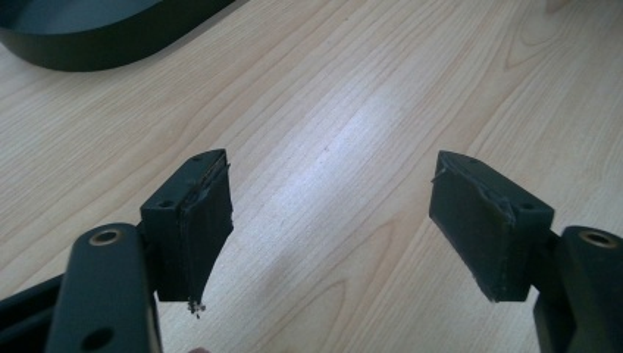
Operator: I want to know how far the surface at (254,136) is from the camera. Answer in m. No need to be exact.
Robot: 0.19 meters
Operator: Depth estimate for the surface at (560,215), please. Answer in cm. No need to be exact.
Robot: 17 centimeters
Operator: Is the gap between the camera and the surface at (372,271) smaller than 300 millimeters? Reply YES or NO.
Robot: YES
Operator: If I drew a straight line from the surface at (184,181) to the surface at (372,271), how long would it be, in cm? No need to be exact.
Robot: 11 centimeters
